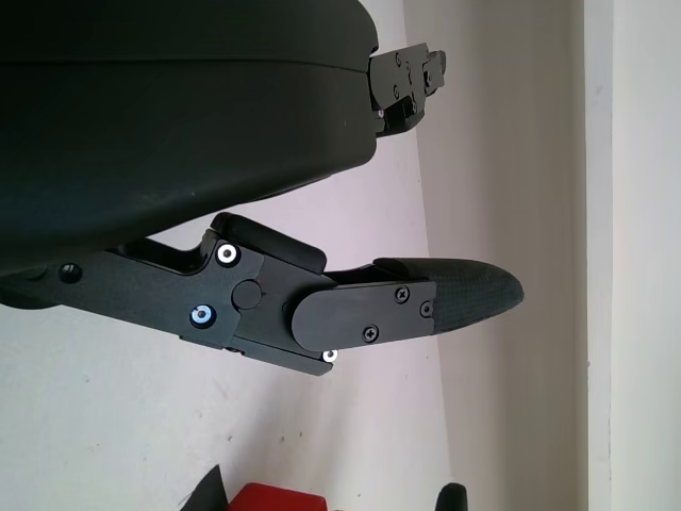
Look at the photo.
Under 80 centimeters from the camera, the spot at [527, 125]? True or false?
True.

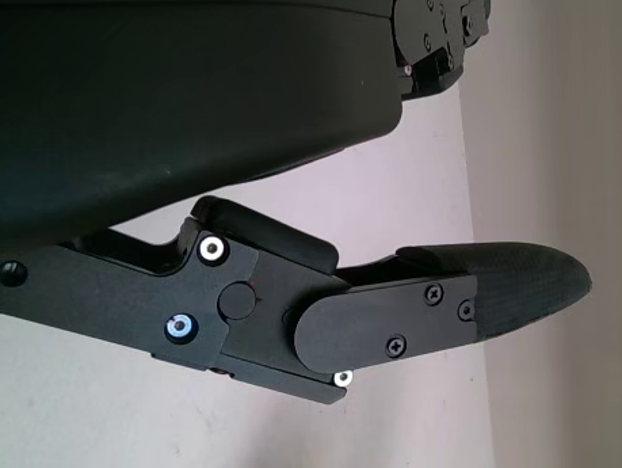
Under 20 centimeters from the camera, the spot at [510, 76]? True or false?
False.

